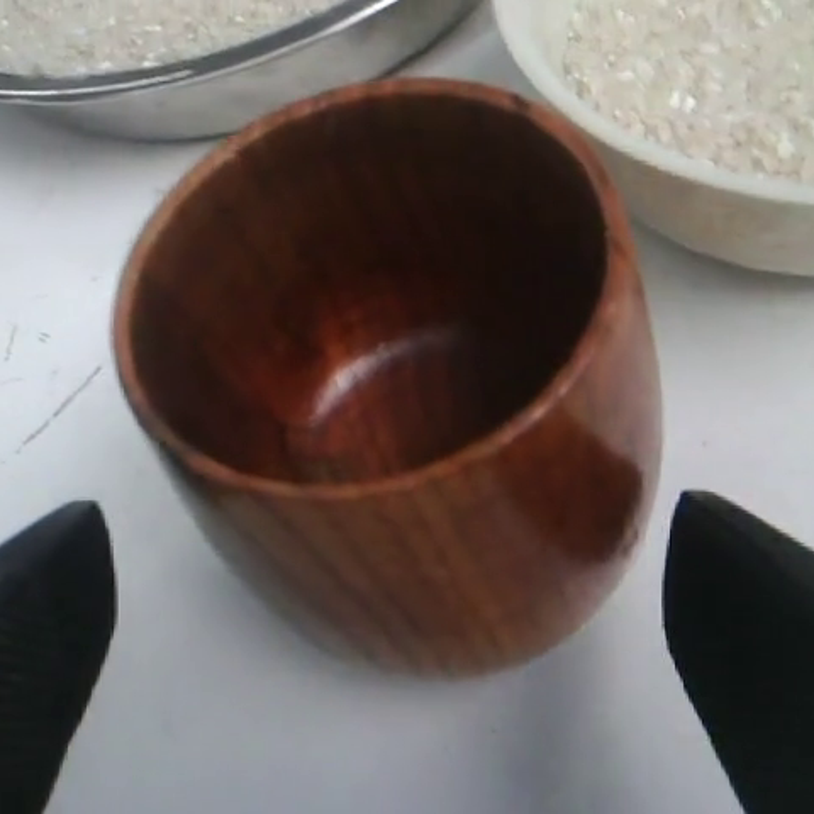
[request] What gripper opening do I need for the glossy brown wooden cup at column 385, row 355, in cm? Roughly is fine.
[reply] 6 cm
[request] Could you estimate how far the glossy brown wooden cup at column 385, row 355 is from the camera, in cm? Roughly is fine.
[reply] 15 cm
